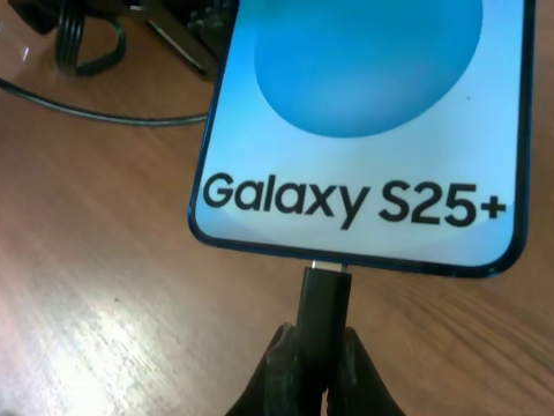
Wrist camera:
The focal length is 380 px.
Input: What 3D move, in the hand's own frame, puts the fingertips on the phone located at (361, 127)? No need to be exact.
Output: Move the gripper 1 centimetre to the right, 5 centimetres up and 1 centimetre forward.
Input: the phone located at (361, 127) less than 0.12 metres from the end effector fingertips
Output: yes
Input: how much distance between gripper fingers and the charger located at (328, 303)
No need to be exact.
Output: I estimate 2 centimetres.
